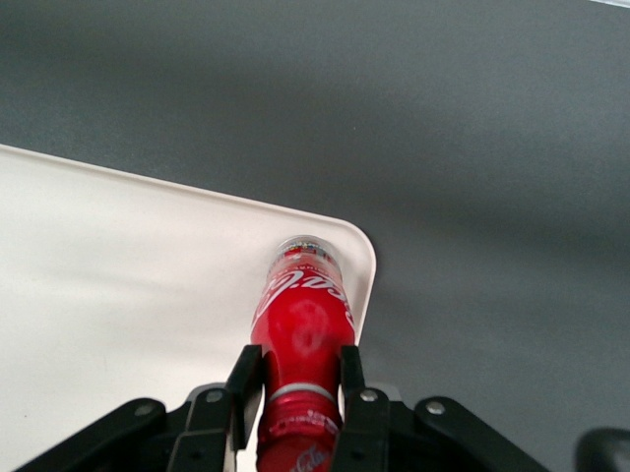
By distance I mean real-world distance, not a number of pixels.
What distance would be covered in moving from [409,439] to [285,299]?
7.9 cm

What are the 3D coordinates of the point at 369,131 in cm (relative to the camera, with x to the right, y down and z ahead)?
(3.7, -7.8, 28.1)

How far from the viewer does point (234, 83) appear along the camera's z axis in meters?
0.275

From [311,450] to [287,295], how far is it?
0.217 feet

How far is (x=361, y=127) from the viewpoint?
281mm

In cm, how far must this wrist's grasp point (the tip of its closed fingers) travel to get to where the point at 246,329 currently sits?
13.5

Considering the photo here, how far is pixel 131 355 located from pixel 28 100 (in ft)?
0.646

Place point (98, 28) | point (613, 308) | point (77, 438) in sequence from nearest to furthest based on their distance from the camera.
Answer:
point (77, 438)
point (98, 28)
point (613, 308)

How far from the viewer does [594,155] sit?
0.290 metres

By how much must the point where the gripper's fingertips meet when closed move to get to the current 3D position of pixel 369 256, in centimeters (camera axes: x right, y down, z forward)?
(4.7, -3.9, 12.9)

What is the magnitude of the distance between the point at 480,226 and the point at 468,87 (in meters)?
0.106

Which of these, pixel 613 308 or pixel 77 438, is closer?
pixel 77 438

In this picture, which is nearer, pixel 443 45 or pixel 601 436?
pixel 443 45

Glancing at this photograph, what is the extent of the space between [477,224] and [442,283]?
53mm

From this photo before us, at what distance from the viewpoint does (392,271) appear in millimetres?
287

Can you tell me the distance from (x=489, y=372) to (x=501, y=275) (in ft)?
0.251

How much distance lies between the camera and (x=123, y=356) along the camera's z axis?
27.8 cm

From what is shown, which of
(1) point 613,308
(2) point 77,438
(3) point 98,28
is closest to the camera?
(2) point 77,438

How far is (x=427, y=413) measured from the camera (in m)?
0.098

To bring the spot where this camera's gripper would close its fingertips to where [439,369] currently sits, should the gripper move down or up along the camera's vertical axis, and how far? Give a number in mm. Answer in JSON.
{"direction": "down", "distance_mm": 50}

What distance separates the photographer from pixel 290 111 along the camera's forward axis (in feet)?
0.912

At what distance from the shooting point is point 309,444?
110mm

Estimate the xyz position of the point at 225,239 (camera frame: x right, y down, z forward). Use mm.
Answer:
(-69, 2, 279)

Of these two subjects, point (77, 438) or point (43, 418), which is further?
point (43, 418)

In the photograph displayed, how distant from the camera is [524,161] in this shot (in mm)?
288

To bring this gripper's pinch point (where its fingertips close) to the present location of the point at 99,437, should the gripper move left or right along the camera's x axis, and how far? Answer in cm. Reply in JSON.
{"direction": "left", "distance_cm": 4.5}

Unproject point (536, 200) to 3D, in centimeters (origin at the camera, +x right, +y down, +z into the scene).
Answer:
(16.8, -2.8, 29.0)
